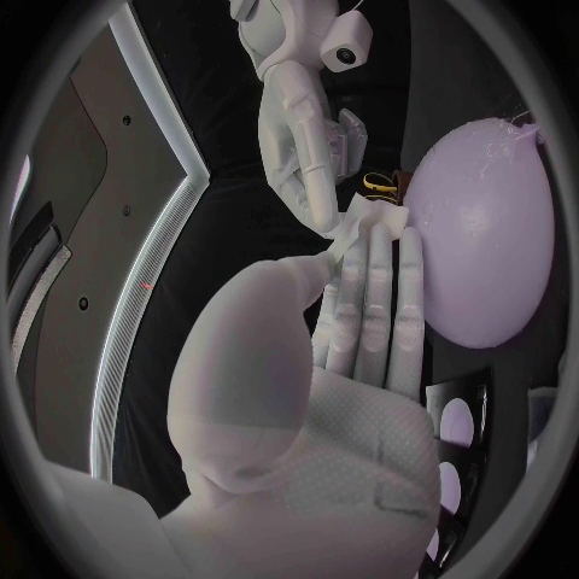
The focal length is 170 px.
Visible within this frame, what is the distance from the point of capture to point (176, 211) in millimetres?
1111

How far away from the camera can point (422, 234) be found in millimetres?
106

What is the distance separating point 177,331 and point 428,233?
1.118 m

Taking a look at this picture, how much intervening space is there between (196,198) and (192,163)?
10.09 inches

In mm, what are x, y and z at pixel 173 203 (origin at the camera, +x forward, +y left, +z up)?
(1064, 977, 575)

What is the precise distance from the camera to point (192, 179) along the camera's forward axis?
3.744 feet

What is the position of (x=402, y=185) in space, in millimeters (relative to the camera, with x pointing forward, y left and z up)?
(267, -231, 176)

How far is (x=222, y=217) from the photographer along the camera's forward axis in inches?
40.76

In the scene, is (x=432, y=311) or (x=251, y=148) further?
(x=251, y=148)

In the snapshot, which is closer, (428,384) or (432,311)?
(432,311)

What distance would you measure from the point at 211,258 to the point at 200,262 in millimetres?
98

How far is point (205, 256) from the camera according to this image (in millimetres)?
965

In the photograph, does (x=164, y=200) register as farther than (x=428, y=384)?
Yes

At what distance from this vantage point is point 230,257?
2.914 feet

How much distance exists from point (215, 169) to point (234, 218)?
615 millimetres

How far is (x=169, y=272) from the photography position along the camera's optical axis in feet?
3.438

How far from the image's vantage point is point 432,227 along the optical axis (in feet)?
0.312
